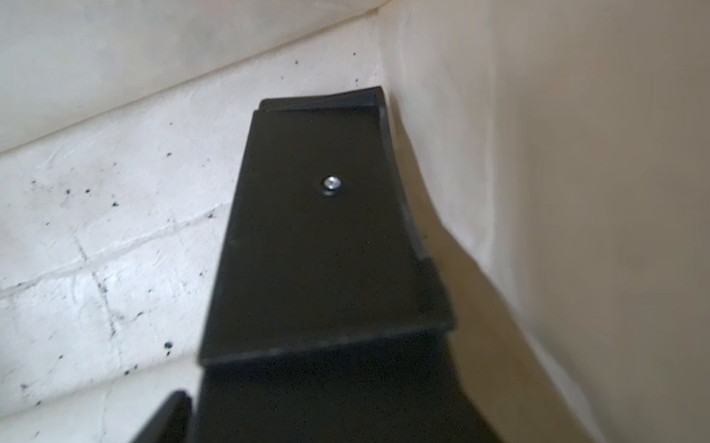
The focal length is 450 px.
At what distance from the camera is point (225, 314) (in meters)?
0.082

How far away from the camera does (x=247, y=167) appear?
120 mm

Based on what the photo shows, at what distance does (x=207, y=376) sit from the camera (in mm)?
74

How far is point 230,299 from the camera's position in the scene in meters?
0.085
